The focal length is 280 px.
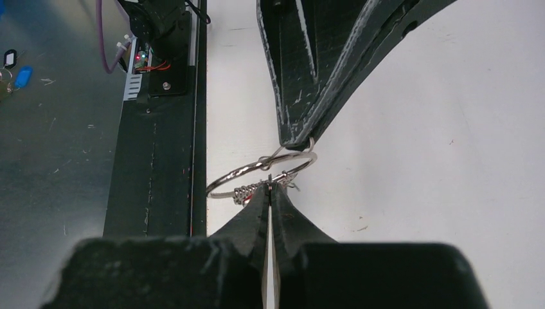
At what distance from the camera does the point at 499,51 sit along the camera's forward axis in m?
0.521

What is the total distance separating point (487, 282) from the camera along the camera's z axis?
1.254ft

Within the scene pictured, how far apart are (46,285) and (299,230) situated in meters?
0.479

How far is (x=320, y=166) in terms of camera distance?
0.446m

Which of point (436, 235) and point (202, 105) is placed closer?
point (436, 235)

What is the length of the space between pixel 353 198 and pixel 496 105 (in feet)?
1.023

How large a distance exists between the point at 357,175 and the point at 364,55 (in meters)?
0.333

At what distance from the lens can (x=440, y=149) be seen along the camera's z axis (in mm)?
454

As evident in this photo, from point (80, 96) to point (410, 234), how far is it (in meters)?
0.606

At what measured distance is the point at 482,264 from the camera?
390mm

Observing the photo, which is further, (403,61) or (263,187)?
(403,61)

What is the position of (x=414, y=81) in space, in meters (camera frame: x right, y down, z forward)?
(0.258, -0.137, 0.501)

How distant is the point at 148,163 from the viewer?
0.452 meters

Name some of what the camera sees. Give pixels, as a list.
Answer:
- keyring (240,171)

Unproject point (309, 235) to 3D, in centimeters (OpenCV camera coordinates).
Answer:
(1.1, 2.3, 8.0)

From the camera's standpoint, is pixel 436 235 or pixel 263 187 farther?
pixel 436 235

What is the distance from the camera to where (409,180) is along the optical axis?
0.435 meters

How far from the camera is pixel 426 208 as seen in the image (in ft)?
1.376
